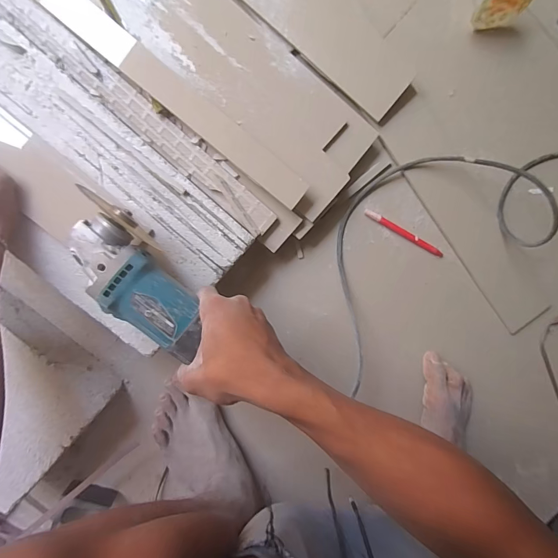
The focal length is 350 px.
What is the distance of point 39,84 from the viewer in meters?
0.384

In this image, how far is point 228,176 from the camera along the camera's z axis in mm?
432

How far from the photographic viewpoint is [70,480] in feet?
1.682

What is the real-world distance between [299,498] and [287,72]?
569 millimetres

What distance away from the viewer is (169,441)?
489 mm

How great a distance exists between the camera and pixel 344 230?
1.634 ft

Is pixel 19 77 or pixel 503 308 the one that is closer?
pixel 19 77

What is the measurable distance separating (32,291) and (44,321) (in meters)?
0.044

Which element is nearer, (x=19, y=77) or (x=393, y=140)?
(x=19, y=77)

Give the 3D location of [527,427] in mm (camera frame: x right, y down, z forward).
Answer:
(395, 236, 553)

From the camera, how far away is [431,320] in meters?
0.524

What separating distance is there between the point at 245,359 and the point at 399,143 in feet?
1.219

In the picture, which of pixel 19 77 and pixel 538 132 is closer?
pixel 19 77

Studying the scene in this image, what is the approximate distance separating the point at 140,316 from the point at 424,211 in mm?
405

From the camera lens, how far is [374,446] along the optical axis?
0.279 m

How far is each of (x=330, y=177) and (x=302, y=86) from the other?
0.398ft

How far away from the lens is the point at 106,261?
32.5cm

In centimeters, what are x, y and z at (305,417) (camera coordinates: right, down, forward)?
(2.2, 11.5, 28.9)

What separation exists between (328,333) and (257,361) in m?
0.230

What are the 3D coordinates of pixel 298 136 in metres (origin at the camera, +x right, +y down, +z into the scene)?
(0.025, -0.184, 0.448)

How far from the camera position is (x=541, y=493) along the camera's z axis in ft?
1.822
